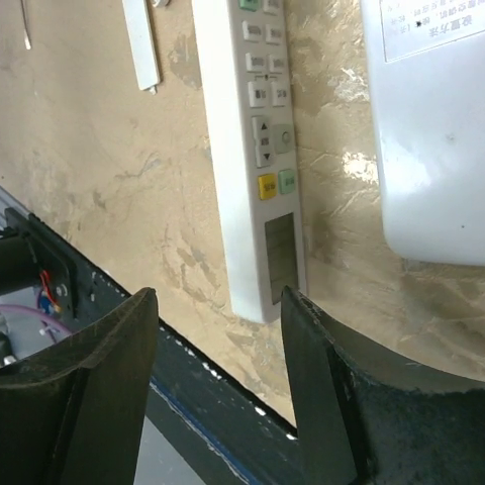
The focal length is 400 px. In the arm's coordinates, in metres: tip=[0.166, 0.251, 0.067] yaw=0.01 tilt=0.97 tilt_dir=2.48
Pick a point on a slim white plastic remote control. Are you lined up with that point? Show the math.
Slim white plastic remote control: pixel (238, 32)
Going straight down, the gripper lands at: (275, 274)
Error right in the picture ≈ -0.017 m
Error up in the picture ≈ 0.093 m
Picture right, in the arm's axes = (cos(yaw), sin(yaw)) = (cos(0.01), sin(0.01)) = (1.000, 0.010)
Picture up, in the arm's axes = (-sin(yaw), cos(yaw)) = (-0.010, 1.000)
Move = error right · picture right + error up · picture up = -0.017 · (1.000, 0.010) + 0.093 · (-0.010, 1.000) = (-0.018, 0.093) m
Target = tip + move = (0.166, 0.251) + (-0.018, 0.093) = (0.148, 0.344) m
Distance to move = √((-0.018)² + 0.093²) = 0.095 m
Lined up (within 0.02 m)? 0.095 ≥ 0.02, so no
